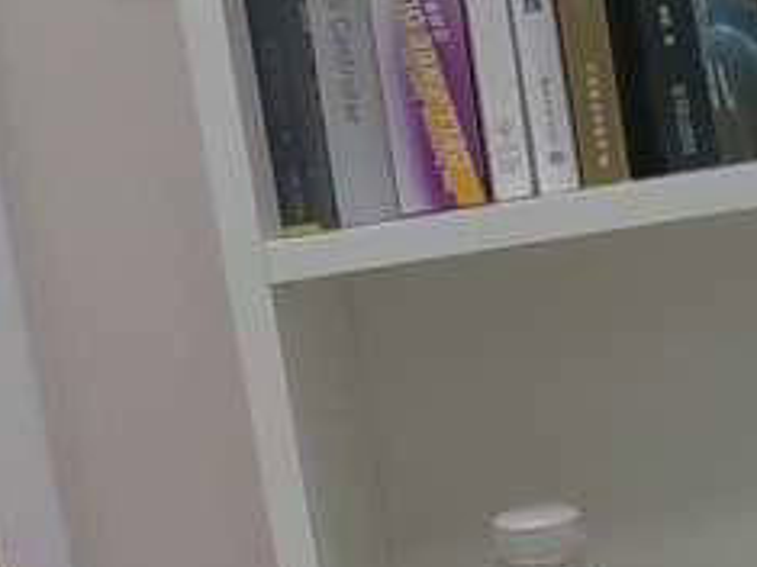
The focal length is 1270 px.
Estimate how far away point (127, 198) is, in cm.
80.0
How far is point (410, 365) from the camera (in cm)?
78.4
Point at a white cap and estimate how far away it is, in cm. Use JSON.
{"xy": [542, 529], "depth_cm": 57.1}
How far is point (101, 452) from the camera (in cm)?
83.0
